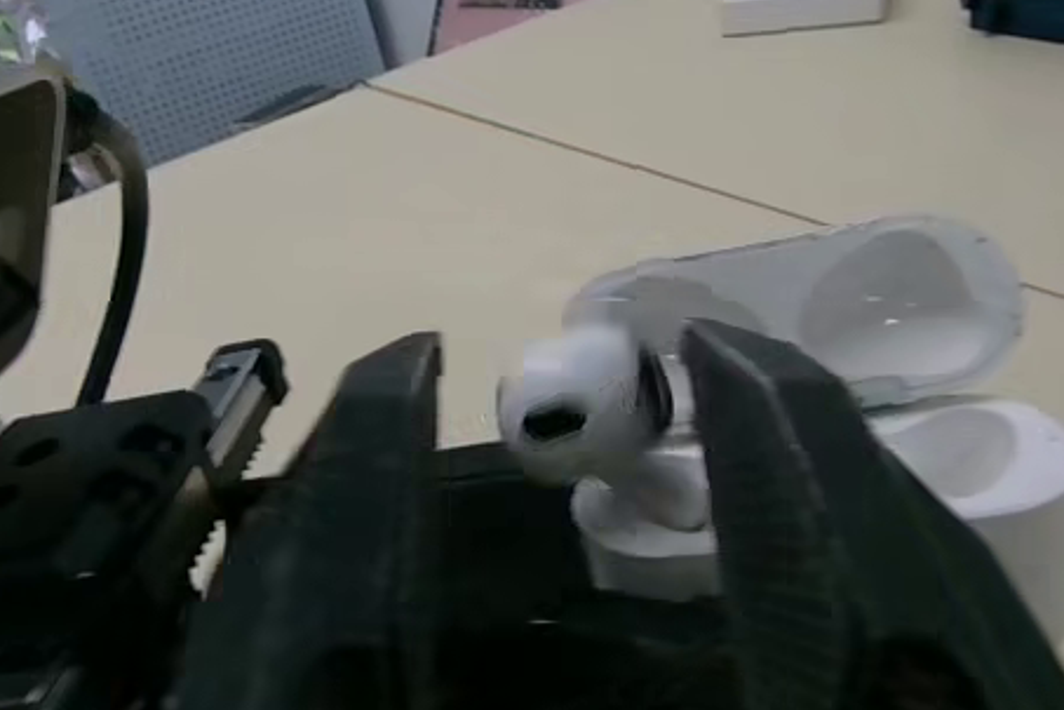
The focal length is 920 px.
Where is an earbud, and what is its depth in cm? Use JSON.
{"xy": [588, 405], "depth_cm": 9.7}
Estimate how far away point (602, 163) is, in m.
0.463
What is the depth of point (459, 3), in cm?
114.9
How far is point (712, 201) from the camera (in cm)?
40.0
